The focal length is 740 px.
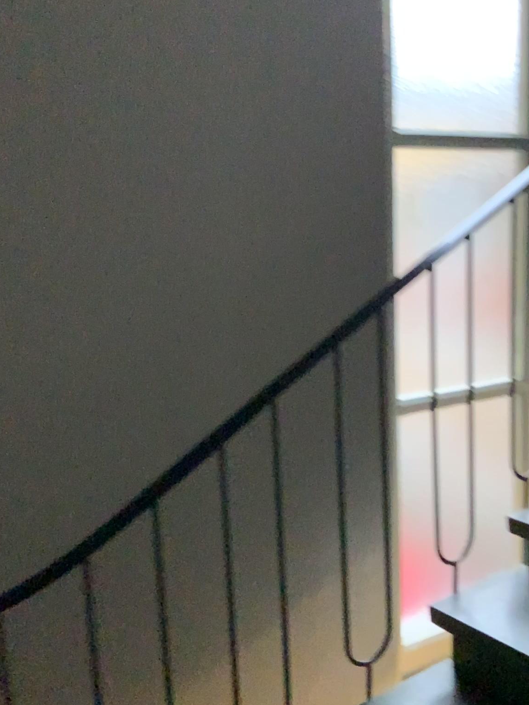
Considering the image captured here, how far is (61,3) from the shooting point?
156cm

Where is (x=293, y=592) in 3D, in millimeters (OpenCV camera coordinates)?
(80, 668, 2073)

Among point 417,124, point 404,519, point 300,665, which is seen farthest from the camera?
point 404,519

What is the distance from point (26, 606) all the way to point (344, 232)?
1.21 meters

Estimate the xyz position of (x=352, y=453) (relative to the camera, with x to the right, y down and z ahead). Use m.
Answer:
(0.25, 0.29, 2.10)

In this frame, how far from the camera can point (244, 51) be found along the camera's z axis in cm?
179

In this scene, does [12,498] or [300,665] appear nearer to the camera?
[12,498]

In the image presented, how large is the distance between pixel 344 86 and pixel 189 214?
1.88 ft

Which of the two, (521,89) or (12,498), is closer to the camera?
(12,498)

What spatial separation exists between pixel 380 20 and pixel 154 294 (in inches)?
39.1

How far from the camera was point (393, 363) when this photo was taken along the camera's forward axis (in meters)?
2.35

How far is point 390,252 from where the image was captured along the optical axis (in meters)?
2.26

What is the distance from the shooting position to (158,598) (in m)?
1.64

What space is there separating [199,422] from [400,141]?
3.83 feet

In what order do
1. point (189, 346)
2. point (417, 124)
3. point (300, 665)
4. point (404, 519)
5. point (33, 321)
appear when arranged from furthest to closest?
point (404, 519)
point (417, 124)
point (300, 665)
point (189, 346)
point (33, 321)

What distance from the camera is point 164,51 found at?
168cm

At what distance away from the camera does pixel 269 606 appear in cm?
195

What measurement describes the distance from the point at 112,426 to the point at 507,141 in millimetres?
1726

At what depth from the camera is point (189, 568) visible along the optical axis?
1896 mm

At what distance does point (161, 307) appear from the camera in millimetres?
1758

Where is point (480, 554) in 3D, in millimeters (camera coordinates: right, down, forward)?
(774, 723, 2651)

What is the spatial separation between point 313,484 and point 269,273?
0.60m

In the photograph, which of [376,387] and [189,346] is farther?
[376,387]
